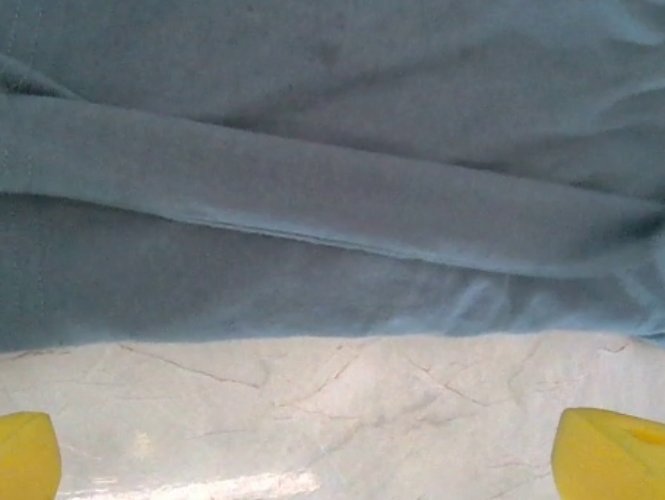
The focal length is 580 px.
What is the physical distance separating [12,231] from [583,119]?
258mm

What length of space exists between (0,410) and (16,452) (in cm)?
10.4

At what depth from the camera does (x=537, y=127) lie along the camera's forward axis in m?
0.27

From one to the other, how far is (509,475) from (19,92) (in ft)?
0.90

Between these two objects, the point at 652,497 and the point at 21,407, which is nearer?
the point at 652,497

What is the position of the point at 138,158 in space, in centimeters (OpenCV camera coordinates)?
(-6.3, -2.9, 18.0)

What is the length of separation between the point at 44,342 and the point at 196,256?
0.178 ft

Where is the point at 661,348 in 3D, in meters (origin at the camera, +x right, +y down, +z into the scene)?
(0.200, 0.060, 0.361)

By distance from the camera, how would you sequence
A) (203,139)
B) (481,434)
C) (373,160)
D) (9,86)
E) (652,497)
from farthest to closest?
(481,434) → (373,160) → (203,139) → (9,86) → (652,497)

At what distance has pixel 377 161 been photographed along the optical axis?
22.8cm

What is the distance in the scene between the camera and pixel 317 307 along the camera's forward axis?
223 mm

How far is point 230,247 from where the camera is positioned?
201mm

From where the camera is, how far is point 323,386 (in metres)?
0.23

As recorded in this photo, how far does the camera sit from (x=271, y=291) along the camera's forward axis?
21.2 cm

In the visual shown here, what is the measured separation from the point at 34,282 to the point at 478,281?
0.18m

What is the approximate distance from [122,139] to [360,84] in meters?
0.10

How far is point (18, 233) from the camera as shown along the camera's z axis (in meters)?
0.16

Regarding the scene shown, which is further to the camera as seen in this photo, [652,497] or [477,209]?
[477,209]

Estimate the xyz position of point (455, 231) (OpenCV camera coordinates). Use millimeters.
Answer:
(52, -8, 247)

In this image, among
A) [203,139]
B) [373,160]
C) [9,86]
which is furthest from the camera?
[373,160]

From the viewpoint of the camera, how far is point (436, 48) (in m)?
0.24

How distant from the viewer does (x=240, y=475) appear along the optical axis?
0.21 metres

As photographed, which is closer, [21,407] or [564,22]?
[21,407]
